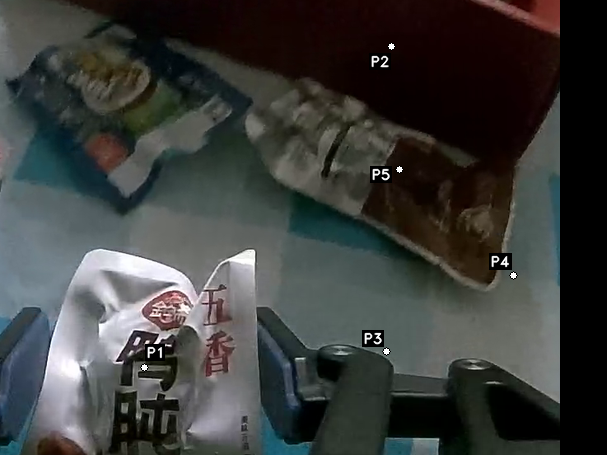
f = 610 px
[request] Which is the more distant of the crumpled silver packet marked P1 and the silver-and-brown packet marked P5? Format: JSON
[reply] {"value": "silver-and-brown packet"}
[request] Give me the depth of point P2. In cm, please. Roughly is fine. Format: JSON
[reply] {"value_cm": 23}
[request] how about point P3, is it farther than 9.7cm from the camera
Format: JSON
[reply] {"value": true}
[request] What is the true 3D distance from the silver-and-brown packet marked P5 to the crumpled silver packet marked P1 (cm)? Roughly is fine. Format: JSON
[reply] {"value_cm": 13}
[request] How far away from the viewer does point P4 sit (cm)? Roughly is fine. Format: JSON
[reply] {"value_cm": 23}
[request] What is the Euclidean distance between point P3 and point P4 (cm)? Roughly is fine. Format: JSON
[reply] {"value_cm": 6}
